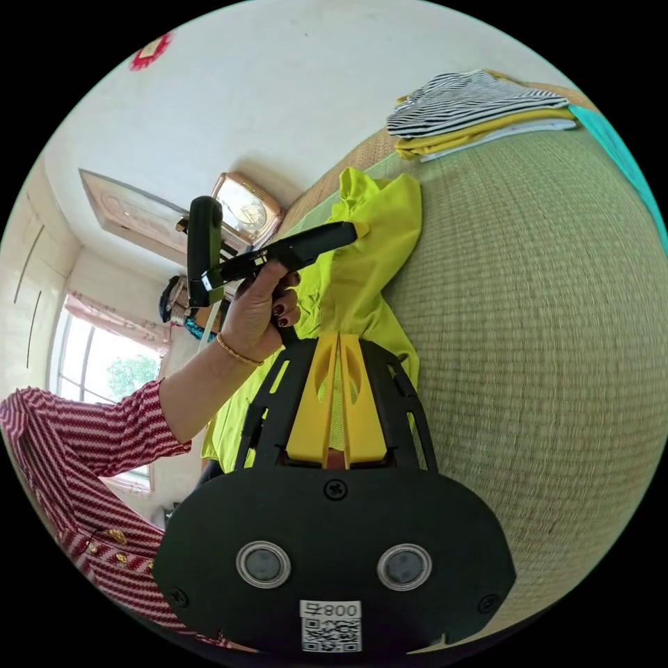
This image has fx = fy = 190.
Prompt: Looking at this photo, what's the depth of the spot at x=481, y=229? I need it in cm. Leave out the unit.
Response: 13

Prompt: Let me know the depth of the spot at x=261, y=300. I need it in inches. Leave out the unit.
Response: 7

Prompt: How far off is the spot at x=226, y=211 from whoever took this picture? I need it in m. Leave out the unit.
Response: 0.79

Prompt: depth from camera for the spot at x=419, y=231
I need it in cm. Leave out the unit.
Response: 18

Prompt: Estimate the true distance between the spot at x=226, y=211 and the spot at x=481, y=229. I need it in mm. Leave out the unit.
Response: 1130

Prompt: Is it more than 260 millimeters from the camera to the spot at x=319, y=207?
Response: Yes.

